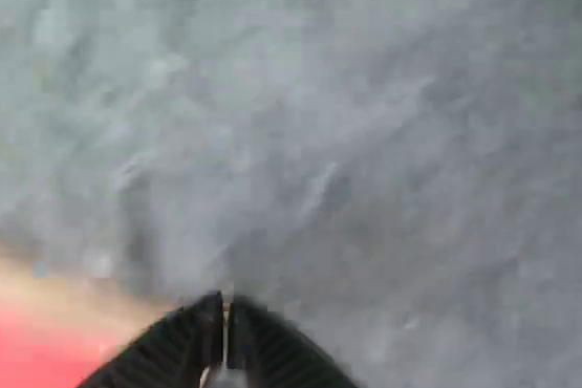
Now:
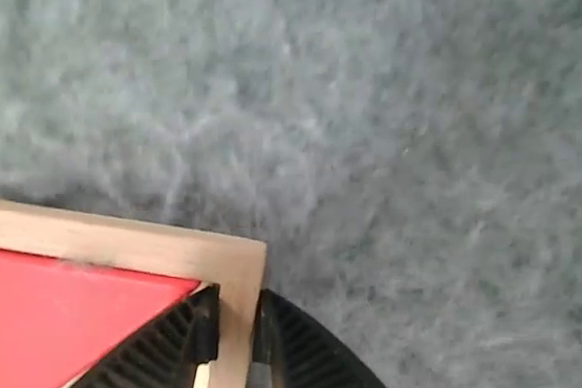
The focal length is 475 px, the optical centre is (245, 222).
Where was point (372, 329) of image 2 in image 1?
[484, 350]
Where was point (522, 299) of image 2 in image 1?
out of view
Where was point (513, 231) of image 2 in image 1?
out of view
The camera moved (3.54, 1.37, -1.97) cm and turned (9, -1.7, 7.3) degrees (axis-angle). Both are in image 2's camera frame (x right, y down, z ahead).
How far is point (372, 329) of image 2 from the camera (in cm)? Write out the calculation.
Match in image 1: (484, 350)
Lens distortion: small
With the camera's turn undone = (484, 350) rotated by (-9, 1.7, -7.3) degrees = (535, 401)
Shift in x = 535 - 372 = 163 px
Pixels from centre = 535 - 245 = 290 px
Depth = (focal length * move right - pixels from centre * move ahead) / shift = (475 * 3.54 - 290 * (-1.97)) / 163 = (1681.5 - (-571.3)) / 163 = 2252.8 / 163 = 13.8 cm
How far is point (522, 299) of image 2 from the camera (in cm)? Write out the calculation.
Match in image 1: out of view, so can't triangulate
Depth by eye ≈ 13.6 cm
